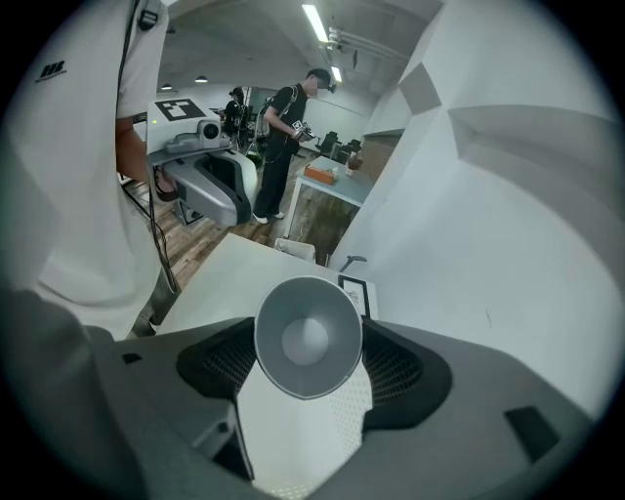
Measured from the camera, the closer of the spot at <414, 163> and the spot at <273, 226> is the spot at <414, 163>.
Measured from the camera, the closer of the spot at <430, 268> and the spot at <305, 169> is the spot at <430, 268>.
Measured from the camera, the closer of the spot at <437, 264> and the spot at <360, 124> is the spot at <437, 264>.
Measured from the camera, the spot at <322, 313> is 4.0 inches away.
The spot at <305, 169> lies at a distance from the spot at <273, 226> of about 34.4 inches.
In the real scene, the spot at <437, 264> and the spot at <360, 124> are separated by 219.7 inches, point to point.
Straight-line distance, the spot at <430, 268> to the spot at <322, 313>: 23.7 inches.
